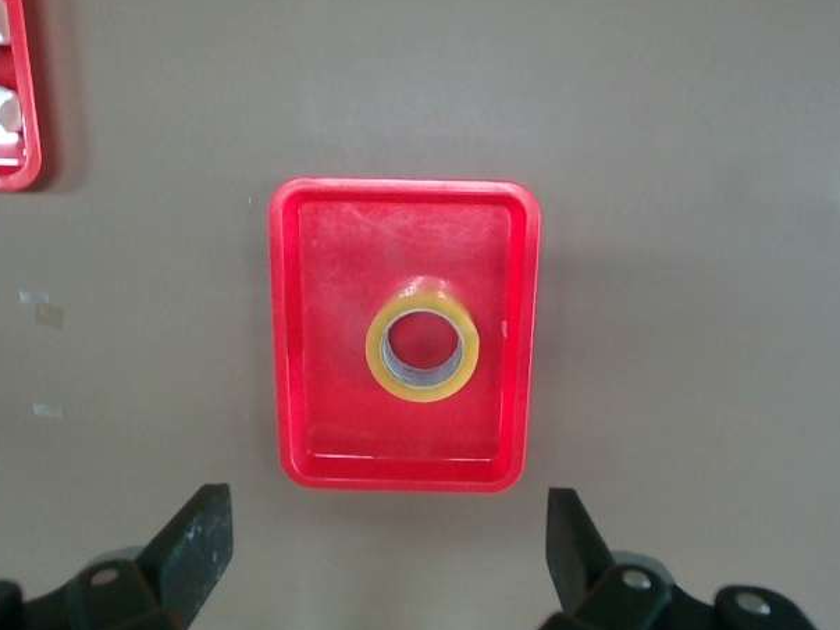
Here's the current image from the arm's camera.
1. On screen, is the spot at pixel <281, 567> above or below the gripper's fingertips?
Below.
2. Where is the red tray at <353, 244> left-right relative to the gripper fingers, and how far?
0.065 m left.
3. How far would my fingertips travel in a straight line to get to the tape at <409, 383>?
0.385 m.
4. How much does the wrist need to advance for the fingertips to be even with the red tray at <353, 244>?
0.409 m.
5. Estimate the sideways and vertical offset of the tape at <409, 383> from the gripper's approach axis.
0.007 m left, then 0.064 m down.
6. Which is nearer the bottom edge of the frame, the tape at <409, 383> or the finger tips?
The finger tips.
